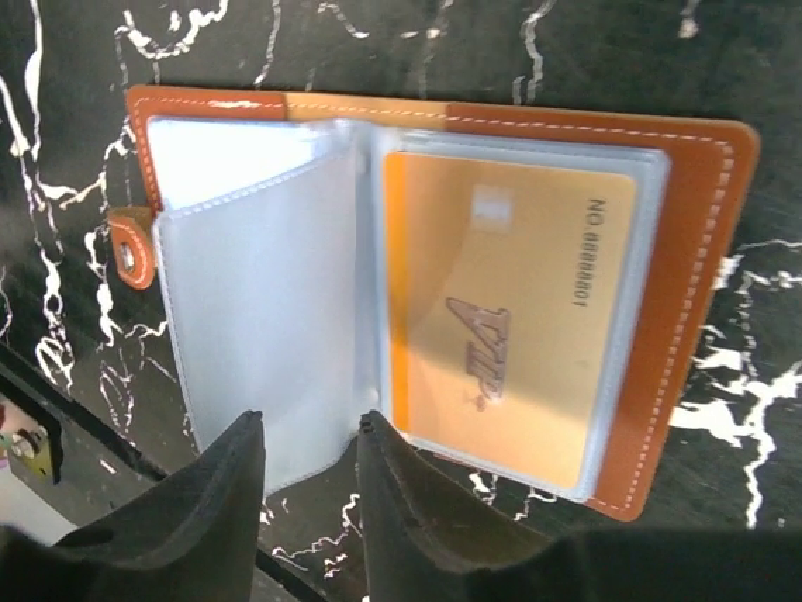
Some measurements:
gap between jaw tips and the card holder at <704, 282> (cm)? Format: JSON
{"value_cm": 9.0}

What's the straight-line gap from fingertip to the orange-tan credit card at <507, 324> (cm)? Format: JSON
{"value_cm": 5.3}

